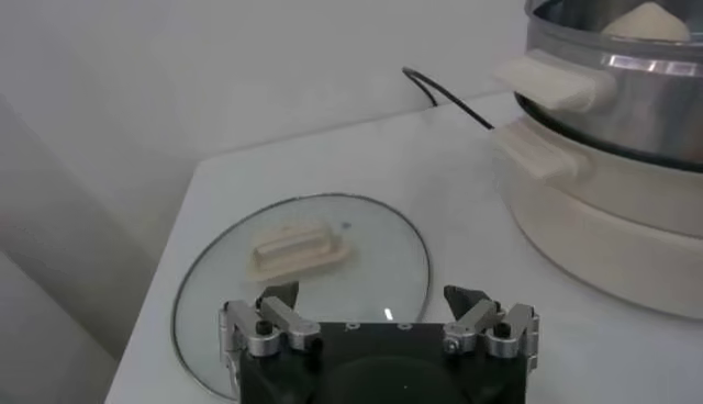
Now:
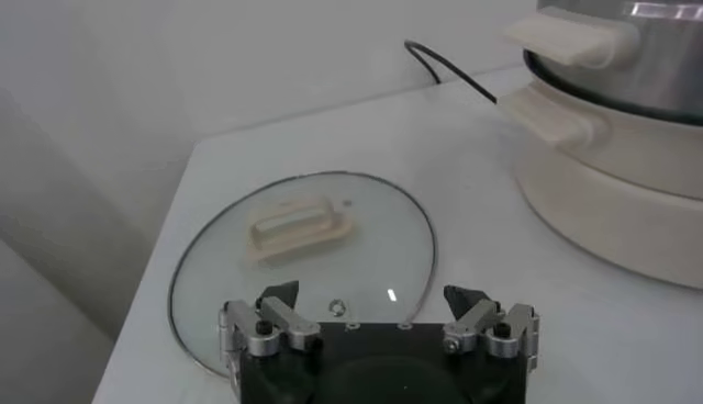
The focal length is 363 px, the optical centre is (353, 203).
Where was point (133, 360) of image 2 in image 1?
[136, 381]
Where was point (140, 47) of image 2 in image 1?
[147, 71]
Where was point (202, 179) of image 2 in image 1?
[205, 199]
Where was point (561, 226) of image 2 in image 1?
[551, 253]
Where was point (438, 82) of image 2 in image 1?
[435, 105]
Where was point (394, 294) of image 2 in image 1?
[391, 313]
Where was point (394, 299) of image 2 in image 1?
[391, 317]
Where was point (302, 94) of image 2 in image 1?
[303, 117]
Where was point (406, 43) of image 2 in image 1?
[405, 70]
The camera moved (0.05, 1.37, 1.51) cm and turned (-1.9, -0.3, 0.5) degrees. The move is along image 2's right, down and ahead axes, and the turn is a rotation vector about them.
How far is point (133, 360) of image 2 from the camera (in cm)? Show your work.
In image 1: (136, 381)
Lens distortion: small
Without the rotation = (136, 381) rotated by (1.9, 0.3, -0.5) degrees = (143, 368)
Disparity in x = 143 - 133 = 10 px
Pixels from centre = 143 - 353 = -210 px
Depth = (focal length × move right - pixels from centre × move ahead) / disparity = (363 × 0.05 - (-210) × 1.51) / 10 = (18.15 - (-317.1)) / 10 = 335.25 / 10 = 33.5 cm
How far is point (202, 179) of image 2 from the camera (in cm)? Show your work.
In image 1: (205, 199)
Lens distortion: small
Without the rotation = (205, 199) rotated by (1.9, 0.3, -0.5) degrees = (207, 188)
Disparity in y = 188 - 179 = 9 px, too small to triangulate
Estimated depth ≈ 54.2 cm
